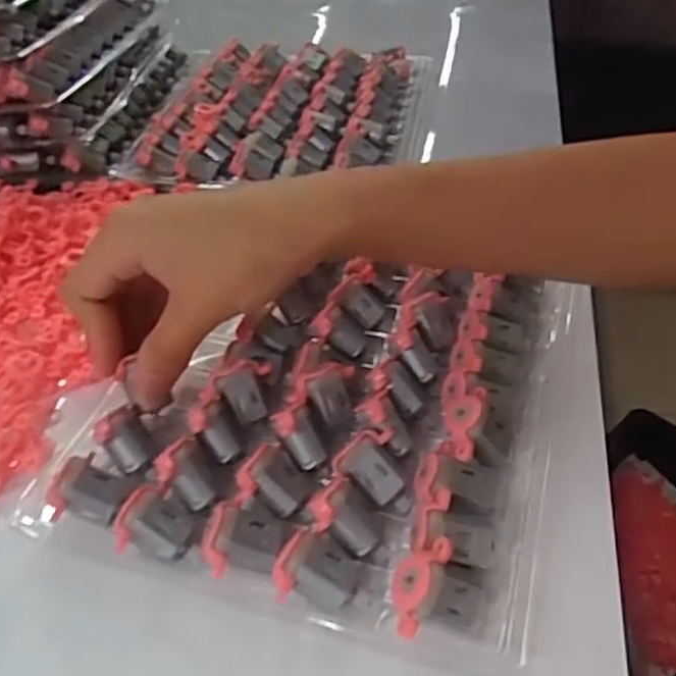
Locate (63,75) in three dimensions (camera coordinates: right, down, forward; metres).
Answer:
(-0.197, -0.188, 0.492)

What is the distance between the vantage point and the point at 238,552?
10.47 inches

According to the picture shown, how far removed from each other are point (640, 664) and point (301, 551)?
3.230 feet

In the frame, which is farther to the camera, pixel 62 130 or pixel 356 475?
pixel 62 130

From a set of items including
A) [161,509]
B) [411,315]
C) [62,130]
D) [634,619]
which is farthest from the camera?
[634,619]

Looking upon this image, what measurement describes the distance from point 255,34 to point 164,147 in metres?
0.411

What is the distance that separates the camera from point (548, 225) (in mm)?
314

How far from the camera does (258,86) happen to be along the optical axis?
1.894 feet

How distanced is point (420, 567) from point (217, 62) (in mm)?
490

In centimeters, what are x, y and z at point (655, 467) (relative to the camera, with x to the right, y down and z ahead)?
(54.6, 22.2, 122.8)

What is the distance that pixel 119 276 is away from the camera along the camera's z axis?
0.966 feet

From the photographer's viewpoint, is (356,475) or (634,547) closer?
(356,475)

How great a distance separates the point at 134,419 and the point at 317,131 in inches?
11.22

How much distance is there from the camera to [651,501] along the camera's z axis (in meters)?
1.195

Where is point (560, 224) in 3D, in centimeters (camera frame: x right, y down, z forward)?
(10.0, -5.1, 31.5)

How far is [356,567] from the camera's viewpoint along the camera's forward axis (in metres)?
0.262

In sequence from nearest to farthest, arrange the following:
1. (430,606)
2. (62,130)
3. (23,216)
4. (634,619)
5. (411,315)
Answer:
(430,606)
(411,315)
(23,216)
(62,130)
(634,619)

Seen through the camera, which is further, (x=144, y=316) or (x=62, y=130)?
(x=62, y=130)

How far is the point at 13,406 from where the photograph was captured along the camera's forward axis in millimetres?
339

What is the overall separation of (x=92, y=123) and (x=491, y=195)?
0.337 metres

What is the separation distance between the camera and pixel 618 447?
1.230 meters

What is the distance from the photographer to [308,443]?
0.977ft

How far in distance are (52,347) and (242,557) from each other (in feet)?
0.553
